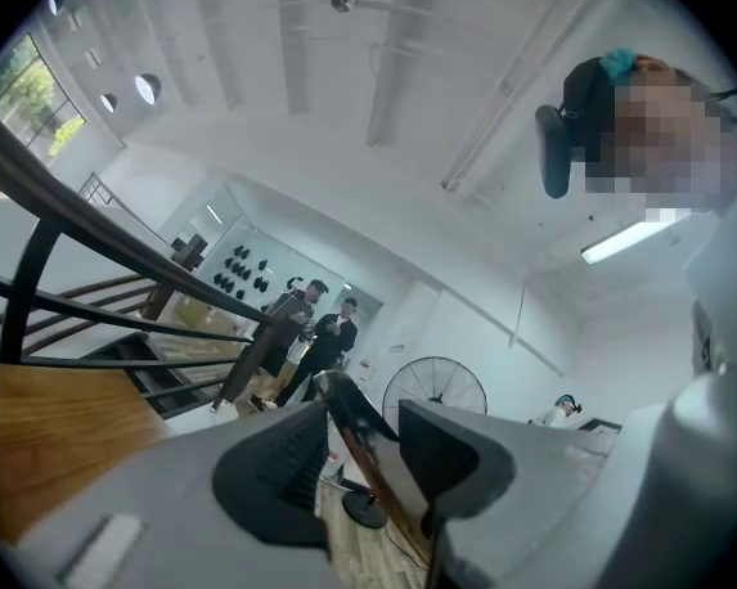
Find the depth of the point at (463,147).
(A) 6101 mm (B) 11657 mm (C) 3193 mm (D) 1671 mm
(D)

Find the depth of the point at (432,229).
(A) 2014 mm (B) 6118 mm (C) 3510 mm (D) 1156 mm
(A)

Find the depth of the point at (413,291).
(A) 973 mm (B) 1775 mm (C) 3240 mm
(C)

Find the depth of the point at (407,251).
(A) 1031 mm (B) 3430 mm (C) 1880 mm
(C)

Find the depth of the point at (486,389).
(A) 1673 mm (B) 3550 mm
(A)

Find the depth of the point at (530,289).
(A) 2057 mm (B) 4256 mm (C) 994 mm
(A)

